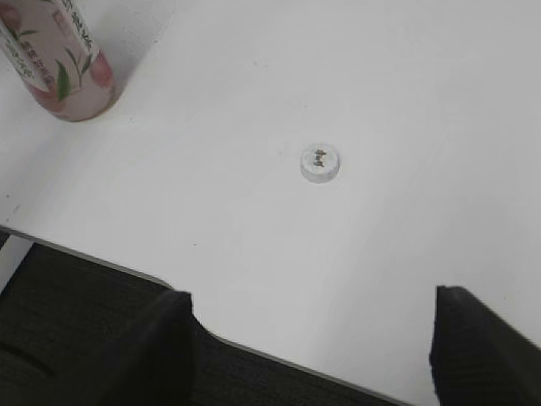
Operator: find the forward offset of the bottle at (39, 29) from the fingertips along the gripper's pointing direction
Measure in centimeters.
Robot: Approx. 28.0 centimeters.
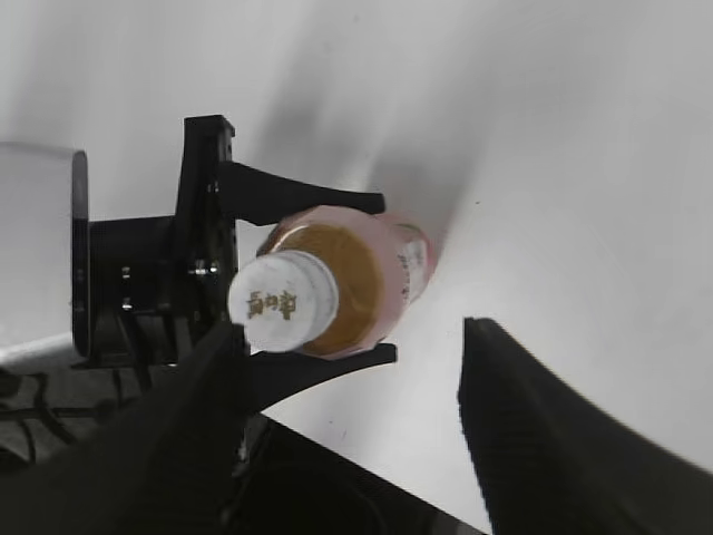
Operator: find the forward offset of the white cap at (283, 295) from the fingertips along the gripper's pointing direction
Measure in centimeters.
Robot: Approx. 4.0 centimeters.
